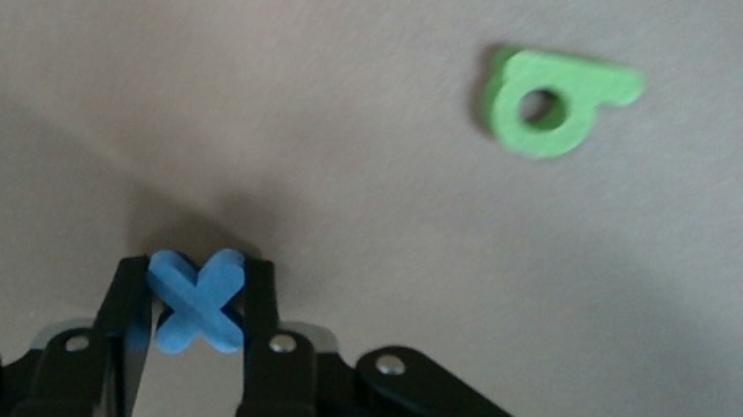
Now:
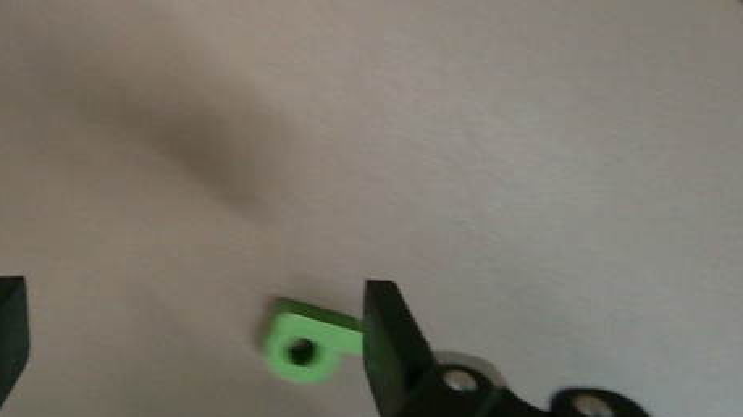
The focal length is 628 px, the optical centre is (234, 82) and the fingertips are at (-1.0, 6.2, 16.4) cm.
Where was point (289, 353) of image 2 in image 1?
[528, 116]
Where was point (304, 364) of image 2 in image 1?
[551, 127]
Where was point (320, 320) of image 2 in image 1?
[558, 60]
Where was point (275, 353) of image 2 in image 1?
[510, 120]
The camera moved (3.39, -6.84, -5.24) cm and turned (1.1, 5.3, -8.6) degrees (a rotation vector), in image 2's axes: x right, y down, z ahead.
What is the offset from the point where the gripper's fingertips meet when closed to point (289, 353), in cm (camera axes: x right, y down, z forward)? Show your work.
Match in image 1: (528, 116)
Lens distortion: small
Without the rotation = (528, 116) rotated by (-1.1, -5.3, 8.6) degrees = (452, 164)
Shift in y = 164 - 353 = -189 px
Pixels from centre = 164 - 82 = 82 px
Depth = (focal length * move down - pixels from centre * move ahead) / shift = (628 * (-6.84) - 82 * (-5.24)) / (-189) = (-4295.52 - (-429.68)) / (-189) = -3865.84 / (-189) = 20.5 cm
Right of the camera = (x - centre x) * depth / focal length = (289 - 234) * 20.5 / 628 = 1.8 cm
Down from the camera = (y - centre y) * depth / focal length = (353 - 82) * 20.5 / 628 = 8.8 cm
From the fingertips = (right, down, depth) - fingertips = (1.8, 8.8, 20.5) - (-1.0, 6.2, 16.4) = (2.8, 2.6, 4.1) cm
Is that point where the fingertips would close? no
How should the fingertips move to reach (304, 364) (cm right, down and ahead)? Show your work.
Match in image 1: (551, 127)
Lens distortion: small
Without the rotation = (551, 127) rotated by (-1.1, -5.3, 8.6) degrees = (471, 178)
Shift in y = 178 - 364 = -186 px
Pixels from centre = 178 - 82 = 96 px
Depth = (focal length * move down - pixels from centre * move ahead) / shift = (628 * (-6.84) - 96 * (-5.24)) / (-186) = (-4295.52 - (-503.04)) / (-186) = -3792.48 / (-186) = 20.4 cm
Right of the camera = (x - centre x) * depth / focal length = (304 - 234) * 20.4 / 628 = 2.3 cm
Down from the camera = (y - centre y) * depth / focal length = (364 - 82) * 20.4 / 628 = 9.2 cm
From the fingertips = (right, down, depth) - fingertips = (2.3, 9.2, 20.4) - (-1.0, 6.2, 16.4) = (3.3, 3.0, 4.0) cm
Is that point where the fingertips would close? no
